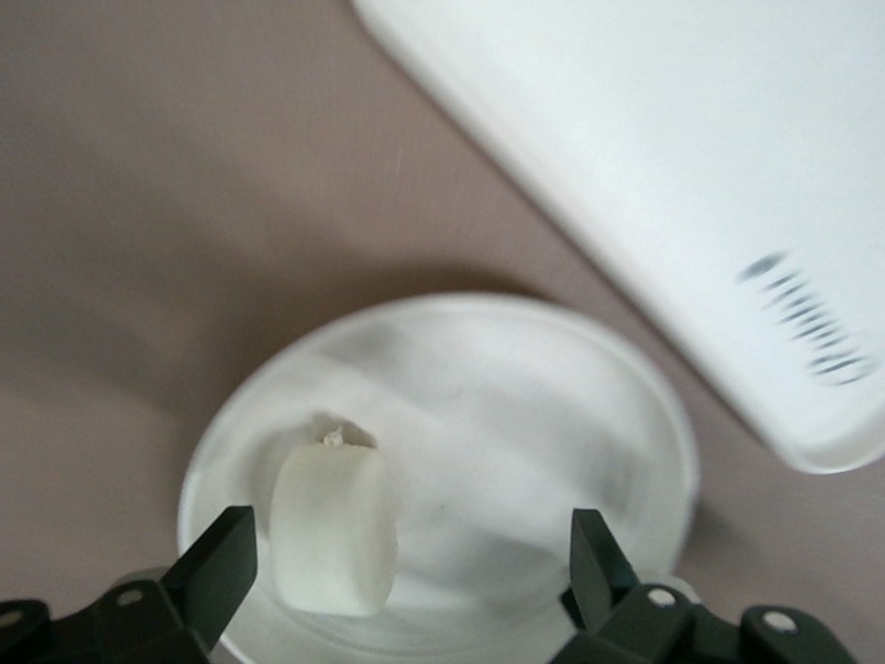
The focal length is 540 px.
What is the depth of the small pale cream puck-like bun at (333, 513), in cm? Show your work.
Actual size ≈ 6.1 cm
Endpoints: (333, 432), (333, 614)
Apparent size = 614 − 432 = 182 px
Distance from the camera = focal length × actual size / apparent size = 540 × 6.1 / 182 = 18.1 cm
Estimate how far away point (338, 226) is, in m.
0.182
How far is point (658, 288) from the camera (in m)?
0.201
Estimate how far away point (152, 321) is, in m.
0.185
